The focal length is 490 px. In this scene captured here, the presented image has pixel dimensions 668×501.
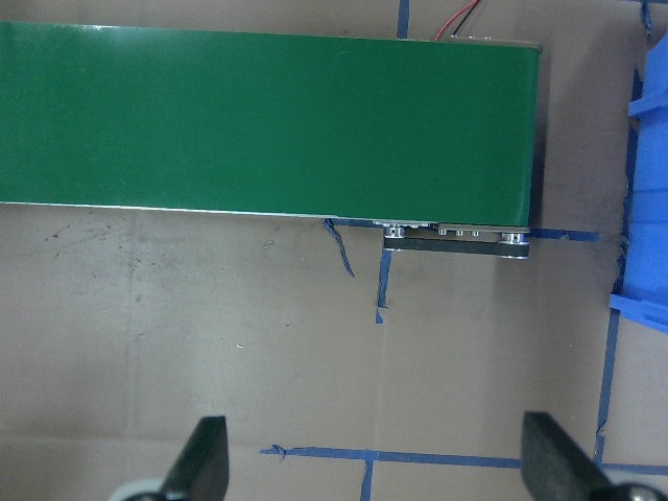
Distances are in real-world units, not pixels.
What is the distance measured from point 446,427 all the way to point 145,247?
35.5 cm

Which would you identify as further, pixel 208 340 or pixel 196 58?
pixel 208 340

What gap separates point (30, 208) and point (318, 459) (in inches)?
15.14

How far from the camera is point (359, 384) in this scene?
1.623 feet

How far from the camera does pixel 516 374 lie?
0.496 m

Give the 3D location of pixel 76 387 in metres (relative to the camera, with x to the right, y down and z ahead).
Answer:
(-0.263, 0.139, 0.492)

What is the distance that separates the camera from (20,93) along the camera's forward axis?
406mm

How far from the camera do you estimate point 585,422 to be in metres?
0.500

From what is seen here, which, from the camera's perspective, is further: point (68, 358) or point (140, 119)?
point (68, 358)

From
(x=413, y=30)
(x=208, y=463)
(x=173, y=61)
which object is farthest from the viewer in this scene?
(x=413, y=30)

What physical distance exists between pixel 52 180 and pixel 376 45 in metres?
0.295

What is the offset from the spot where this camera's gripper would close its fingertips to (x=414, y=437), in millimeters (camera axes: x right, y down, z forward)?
(69, 135, 339)

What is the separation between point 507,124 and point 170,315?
0.364 m

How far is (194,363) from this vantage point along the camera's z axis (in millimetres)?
492

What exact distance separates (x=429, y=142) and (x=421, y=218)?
0.212 feet

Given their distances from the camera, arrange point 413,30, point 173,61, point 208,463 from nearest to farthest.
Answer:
point 208,463, point 173,61, point 413,30

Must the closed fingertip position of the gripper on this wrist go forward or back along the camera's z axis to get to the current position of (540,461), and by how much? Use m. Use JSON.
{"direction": "back", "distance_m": 0.028}

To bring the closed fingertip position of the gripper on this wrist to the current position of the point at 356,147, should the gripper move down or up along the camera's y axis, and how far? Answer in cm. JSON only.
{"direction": "up", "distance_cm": 14.5}

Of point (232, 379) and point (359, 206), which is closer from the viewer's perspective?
point (359, 206)

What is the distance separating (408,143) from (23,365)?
1.438 ft

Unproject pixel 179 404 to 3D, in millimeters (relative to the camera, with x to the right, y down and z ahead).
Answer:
(-160, 157, 494)

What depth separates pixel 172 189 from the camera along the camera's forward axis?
1.346ft

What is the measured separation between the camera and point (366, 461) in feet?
1.637

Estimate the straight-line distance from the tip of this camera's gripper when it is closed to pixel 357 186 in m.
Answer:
0.275

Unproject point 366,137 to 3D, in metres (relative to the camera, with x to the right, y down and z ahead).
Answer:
(0.026, -0.096, 0.410)

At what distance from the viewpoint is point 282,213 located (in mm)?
410

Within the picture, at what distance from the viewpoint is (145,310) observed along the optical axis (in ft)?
1.600
